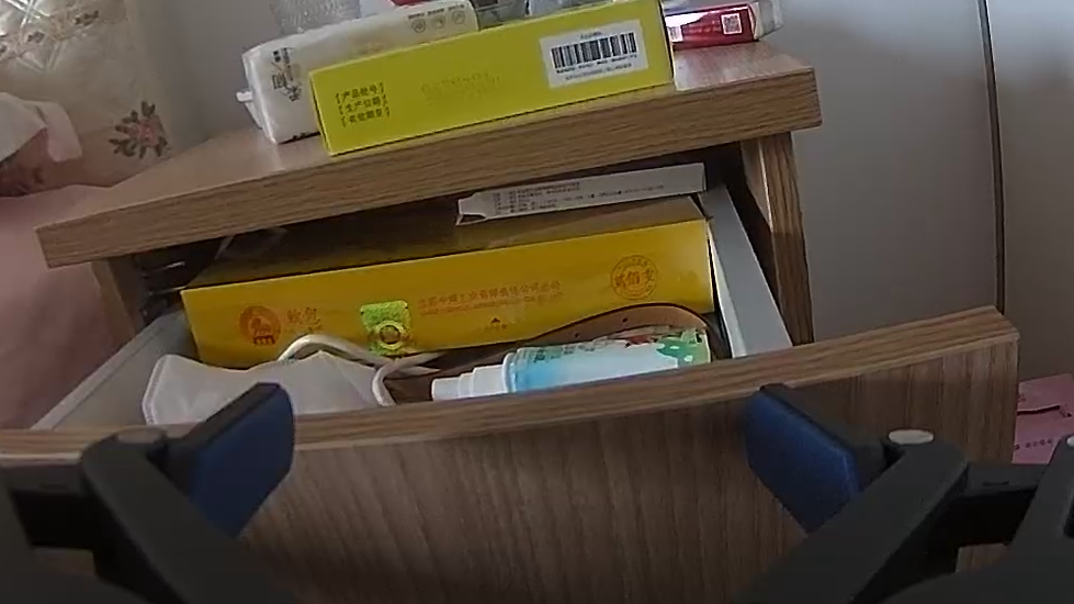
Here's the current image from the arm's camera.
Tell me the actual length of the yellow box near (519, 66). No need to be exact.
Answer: 16 cm.
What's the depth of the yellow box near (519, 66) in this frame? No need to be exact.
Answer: 36 cm.
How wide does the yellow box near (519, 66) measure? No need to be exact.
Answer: 4 cm.
